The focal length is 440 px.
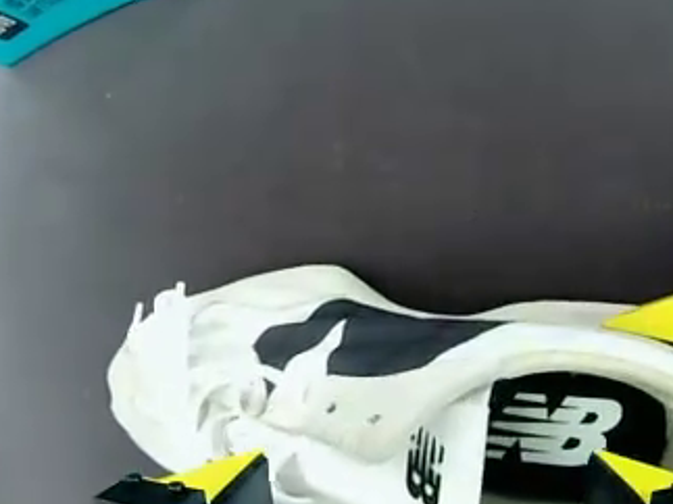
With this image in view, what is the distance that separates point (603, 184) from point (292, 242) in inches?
6.23

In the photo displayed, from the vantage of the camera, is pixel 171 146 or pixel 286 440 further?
pixel 171 146

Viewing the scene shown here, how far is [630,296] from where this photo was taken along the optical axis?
0.557 ft

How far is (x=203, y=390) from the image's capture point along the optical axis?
0.533 ft

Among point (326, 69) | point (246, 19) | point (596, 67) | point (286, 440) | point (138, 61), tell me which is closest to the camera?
point (286, 440)

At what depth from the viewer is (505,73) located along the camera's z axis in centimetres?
19.7

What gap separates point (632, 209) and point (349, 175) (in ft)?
0.461

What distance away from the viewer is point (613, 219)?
0.573ft

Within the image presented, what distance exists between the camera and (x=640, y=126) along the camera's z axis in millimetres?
171

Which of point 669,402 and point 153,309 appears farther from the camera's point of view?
point 153,309

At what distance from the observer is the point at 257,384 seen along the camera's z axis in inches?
6.01

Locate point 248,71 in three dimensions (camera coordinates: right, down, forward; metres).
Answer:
(-0.057, -0.109, 0.251)

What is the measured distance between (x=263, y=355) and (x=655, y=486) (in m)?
0.134

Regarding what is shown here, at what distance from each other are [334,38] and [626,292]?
20.5 centimetres

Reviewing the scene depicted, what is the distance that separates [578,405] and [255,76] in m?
0.243

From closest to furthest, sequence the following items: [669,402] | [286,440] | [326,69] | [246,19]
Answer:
[669,402], [286,440], [326,69], [246,19]

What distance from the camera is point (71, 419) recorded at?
30.8 cm

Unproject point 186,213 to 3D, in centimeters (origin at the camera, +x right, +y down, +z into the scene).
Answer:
(-9.3, -2.4, 26.0)

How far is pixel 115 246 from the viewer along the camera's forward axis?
28.5 centimetres

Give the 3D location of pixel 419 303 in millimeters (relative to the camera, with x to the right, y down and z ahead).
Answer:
(40, 24, 206)

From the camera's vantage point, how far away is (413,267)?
20.8 cm

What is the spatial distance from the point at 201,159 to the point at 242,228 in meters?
0.055

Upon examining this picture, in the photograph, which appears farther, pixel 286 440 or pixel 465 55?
pixel 465 55
